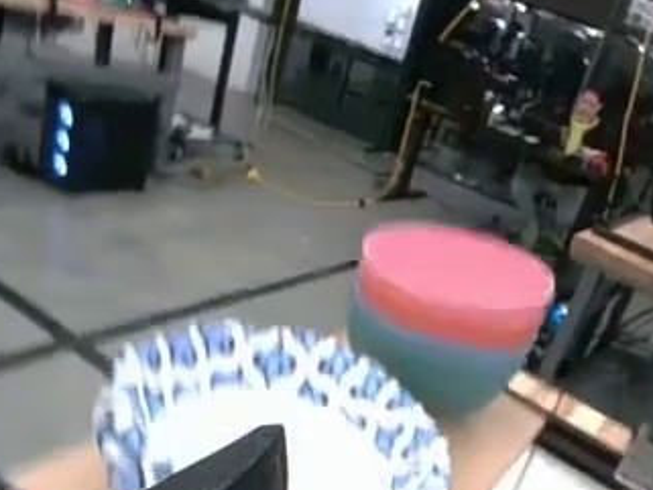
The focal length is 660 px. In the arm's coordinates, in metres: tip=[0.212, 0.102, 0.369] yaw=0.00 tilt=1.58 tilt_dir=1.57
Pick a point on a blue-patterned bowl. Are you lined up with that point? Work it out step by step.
Blue-patterned bowl: at (222, 377)
Where the gripper would land if lowered straight down: below the image
Error right in the image: about -0.093 m
Error up in the image: about 0.284 m
Image right, in the arm's axes = (cos(yaw), sin(yaw)) = (cos(0.00), sin(0.00)) = (1.000, 0.000)
Image up, in the arm's axes = (-sin(yaw), cos(yaw)) = (0.000, 1.000)
Move = error right * image right + error up * image up = -0.093 * (1.000, 0.000) + 0.284 * (0.000, 1.000) = (-0.093, 0.284) m
New position = tip + move = (0.212, 0.102) + (-0.093, 0.284) = (0.119, 0.386) m
Length of the move = sqrt((-0.093)^2 + 0.284^2) = 0.299 m
Lined up (within 0.02 m)? 0.299 >= 0.02, so no
